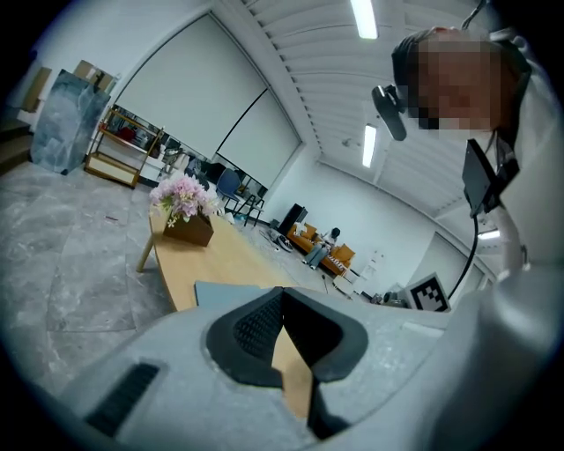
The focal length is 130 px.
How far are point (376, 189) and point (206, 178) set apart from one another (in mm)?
4295

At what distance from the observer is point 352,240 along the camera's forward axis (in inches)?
131.85

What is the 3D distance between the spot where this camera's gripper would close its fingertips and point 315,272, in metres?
2.750

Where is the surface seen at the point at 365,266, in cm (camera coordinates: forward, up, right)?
(281.2, -112.0, 201.1)

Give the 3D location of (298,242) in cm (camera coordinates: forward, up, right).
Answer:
(334.1, -57.0, 40.8)

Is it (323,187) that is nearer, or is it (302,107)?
(302,107)

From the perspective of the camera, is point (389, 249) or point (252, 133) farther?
point (389, 249)

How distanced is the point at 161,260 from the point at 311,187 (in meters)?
4.259

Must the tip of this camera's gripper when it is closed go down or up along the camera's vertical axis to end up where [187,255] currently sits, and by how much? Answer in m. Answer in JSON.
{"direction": "down", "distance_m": 0.055}

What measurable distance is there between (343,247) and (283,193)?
2240 mm

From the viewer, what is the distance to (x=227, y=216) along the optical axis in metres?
2.191

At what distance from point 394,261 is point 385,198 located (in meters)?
1.706

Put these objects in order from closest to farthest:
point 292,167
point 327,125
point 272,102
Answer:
1. point 272,102
2. point 327,125
3. point 292,167

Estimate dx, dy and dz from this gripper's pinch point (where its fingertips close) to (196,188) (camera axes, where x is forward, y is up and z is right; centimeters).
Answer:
(22.2, 14.3, -25.3)

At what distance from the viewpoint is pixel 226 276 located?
15.21 inches

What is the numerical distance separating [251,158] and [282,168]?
107.8 centimetres

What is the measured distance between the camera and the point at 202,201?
0.347 m

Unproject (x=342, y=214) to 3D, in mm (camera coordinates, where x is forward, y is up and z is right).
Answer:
(3595, 173, 1718)

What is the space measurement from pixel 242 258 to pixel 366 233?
3.604 metres

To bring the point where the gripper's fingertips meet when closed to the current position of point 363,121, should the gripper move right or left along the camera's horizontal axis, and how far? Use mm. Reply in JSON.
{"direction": "right", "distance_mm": 1494}

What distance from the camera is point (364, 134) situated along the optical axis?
2.157m

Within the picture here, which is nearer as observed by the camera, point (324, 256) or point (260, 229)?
point (324, 256)

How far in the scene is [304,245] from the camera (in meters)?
3.258

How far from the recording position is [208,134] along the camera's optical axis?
175.9 cm

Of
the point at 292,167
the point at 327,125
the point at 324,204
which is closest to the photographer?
the point at 327,125

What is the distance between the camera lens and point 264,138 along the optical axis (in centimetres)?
258.2

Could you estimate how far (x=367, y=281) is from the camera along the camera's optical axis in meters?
2.701
